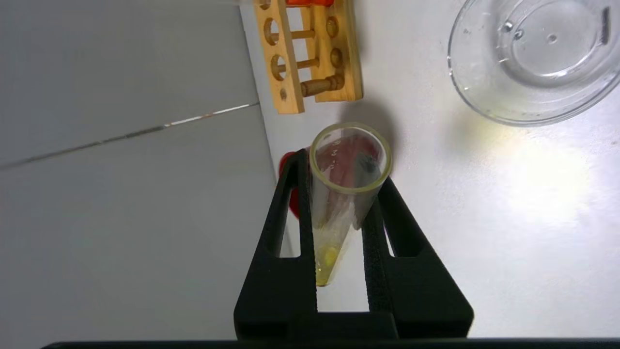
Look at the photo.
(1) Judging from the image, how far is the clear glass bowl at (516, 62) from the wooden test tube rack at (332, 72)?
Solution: 16.8 centimetres
